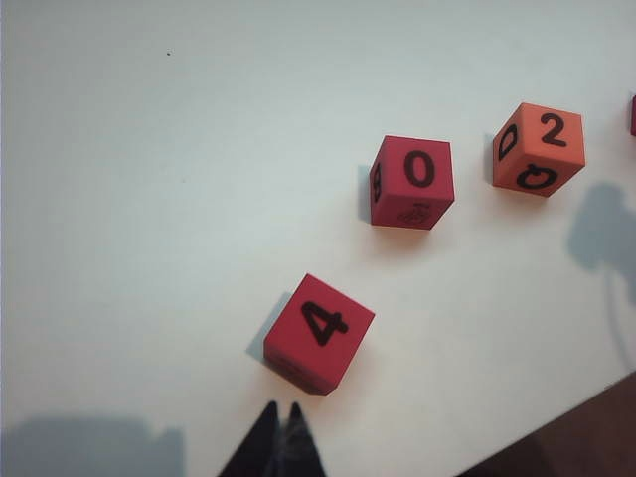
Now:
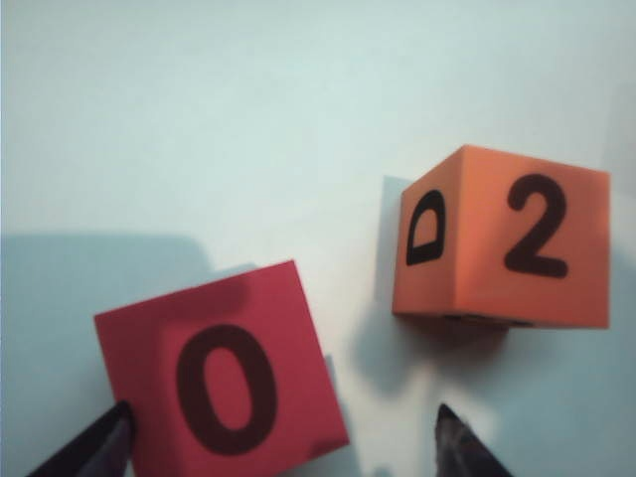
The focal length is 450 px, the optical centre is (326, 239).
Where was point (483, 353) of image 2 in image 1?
[537, 205]
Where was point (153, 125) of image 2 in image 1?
[387, 110]
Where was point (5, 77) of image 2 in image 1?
[332, 91]
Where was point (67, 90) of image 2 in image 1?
[354, 97]
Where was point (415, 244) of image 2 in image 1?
[503, 149]
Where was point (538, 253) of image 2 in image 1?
[554, 138]
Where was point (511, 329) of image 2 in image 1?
[549, 197]
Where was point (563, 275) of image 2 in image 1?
[566, 146]
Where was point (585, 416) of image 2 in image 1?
[591, 237]
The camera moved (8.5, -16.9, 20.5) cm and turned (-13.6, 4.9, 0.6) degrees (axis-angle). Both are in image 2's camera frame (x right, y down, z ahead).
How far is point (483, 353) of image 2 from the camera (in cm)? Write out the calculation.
Same point in image 1: (537, 205)
Lens distortion: small
Corrected for the turn = (537, 205) rotated by (13.6, -4.9, -0.6) degrees = (499, 95)
Parallax in y = 95 − 353 = -258 px
Pixels from centre = 95 − 239 = -144 px
Depth = (focal length × move down − pixels from centre × move ahead) ÷ parallax = (450 × (-16.9) − (-144) × 20.5) ÷ (-258) = (-7605 − (-2952)) ÷ (-258) = -4653 ÷ (-258) = 18.0 cm
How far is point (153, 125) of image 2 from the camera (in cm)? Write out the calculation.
Same point in image 1: (387, 110)
Lens distortion: small
Corrected for the turn = (387, 110) rotated by (13.6, -4.9, -0.6) degrees = (350, -15)
Parallax in x = 350 − 153 = 197 px
Pixels from centre = 350 − 326 = 24 px
Depth = (focal length × move right − pixels from centre × move ahead) ÷ parallax = (450 × 8.5 − 24 × 20.5) ÷ 197 = (3825 − 492) ÷ 197 = 3333 ÷ 197 = 16.9 cm
